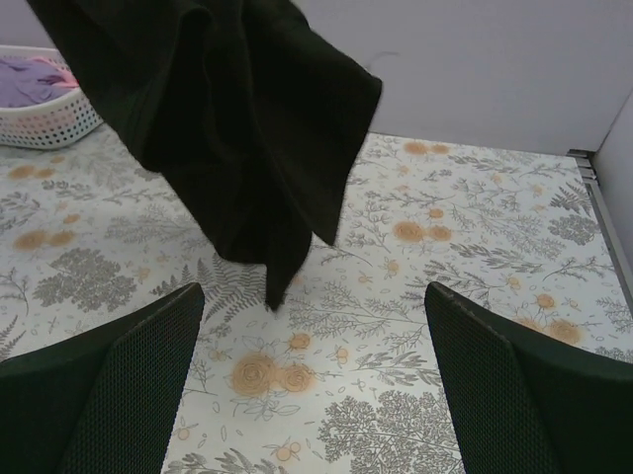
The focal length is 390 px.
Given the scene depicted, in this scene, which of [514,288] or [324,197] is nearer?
[324,197]

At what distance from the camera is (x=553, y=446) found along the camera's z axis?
0.069m

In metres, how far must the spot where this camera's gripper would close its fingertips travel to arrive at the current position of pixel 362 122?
0.140

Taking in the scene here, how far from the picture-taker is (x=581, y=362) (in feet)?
0.242

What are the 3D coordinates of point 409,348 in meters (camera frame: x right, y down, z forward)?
(0.093, 0.107, 0.389)

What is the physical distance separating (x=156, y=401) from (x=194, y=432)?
268mm

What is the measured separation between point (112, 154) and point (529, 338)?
70.0 centimetres

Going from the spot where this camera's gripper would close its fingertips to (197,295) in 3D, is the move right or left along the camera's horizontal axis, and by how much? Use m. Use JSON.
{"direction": "left", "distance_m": 0.043}

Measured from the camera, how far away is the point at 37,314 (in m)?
0.423

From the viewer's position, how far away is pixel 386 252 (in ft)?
1.577

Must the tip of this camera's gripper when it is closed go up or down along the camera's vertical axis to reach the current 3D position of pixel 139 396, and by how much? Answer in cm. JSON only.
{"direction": "down", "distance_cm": 2.0}

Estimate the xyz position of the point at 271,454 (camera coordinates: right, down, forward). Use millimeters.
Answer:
(-38, 178, 322)

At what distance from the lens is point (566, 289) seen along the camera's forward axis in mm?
436

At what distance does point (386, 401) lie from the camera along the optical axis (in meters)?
0.352

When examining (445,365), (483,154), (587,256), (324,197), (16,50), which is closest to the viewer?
(445,365)

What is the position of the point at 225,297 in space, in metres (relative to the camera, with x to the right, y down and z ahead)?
(-0.103, 0.063, 0.436)

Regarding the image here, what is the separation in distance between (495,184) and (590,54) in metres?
0.222

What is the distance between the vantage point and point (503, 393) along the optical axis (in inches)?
3.41

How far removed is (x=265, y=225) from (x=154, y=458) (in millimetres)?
231

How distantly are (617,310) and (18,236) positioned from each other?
73.3 cm

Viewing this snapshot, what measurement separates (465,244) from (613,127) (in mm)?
348

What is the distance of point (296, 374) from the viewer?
0.372 meters

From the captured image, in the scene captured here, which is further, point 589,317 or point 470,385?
point 589,317

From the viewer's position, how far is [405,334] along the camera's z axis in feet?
1.312

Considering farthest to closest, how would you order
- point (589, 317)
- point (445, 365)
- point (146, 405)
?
1. point (589, 317)
2. point (445, 365)
3. point (146, 405)

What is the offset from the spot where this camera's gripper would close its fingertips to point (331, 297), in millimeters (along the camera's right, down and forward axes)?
(18, 44, 284)
